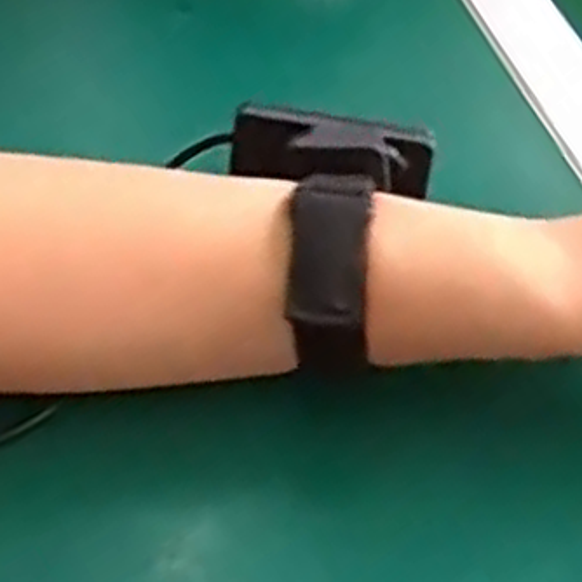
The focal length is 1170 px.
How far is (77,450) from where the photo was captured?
384mm

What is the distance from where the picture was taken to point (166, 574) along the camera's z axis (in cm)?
36.2

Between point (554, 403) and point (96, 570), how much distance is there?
0.152 meters

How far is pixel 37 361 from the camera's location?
0.372m

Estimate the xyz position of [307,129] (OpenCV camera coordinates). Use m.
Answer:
(0.006, -0.055, 0.396)

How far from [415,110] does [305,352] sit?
21.2 centimetres

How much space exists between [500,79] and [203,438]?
28.4 centimetres

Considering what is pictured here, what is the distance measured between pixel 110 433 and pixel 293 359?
0.062 meters

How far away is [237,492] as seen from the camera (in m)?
0.375

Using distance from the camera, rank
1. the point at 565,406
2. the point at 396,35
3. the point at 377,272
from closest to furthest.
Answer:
the point at 377,272 < the point at 565,406 < the point at 396,35

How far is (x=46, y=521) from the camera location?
37.1 centimetres

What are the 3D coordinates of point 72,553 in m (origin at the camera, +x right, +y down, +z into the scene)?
(-0.064, 0.076, 0.366)

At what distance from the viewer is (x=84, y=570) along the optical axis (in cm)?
36.4

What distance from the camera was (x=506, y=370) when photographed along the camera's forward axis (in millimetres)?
391

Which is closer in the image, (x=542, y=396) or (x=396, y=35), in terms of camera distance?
(x=542, y=396)

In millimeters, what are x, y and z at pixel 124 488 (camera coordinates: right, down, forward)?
(-50, 60, 375)

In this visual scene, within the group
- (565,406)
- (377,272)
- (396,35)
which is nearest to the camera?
(377,272)

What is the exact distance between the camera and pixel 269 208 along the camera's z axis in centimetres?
36.0

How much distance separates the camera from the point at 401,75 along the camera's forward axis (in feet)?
1.839

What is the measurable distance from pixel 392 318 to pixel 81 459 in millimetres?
108

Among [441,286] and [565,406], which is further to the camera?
[565,406]

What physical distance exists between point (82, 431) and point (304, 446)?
0.070 metres
